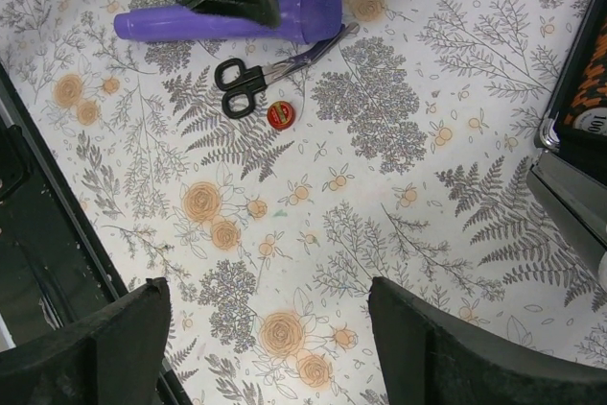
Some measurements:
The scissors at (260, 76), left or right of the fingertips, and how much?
left 0.010 meters
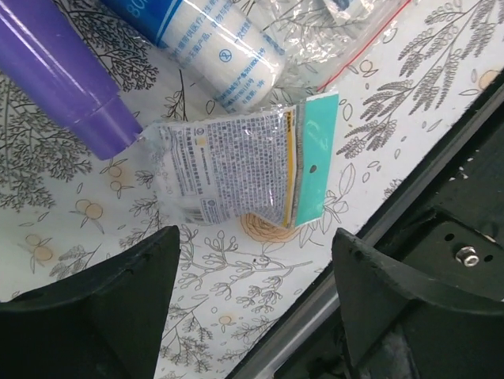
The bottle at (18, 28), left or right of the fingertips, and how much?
left 0.084 meters
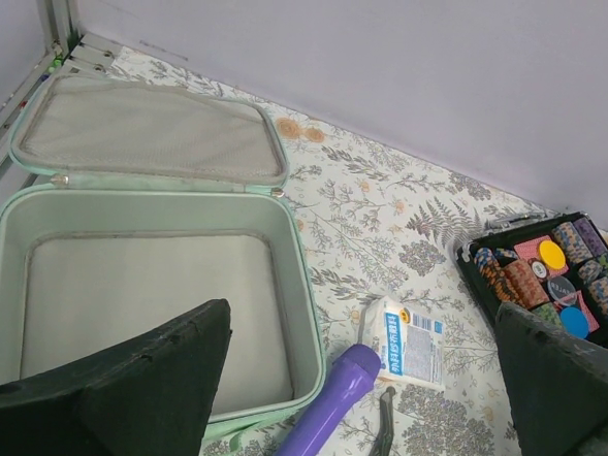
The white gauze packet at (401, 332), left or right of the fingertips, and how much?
right 0.044 meters
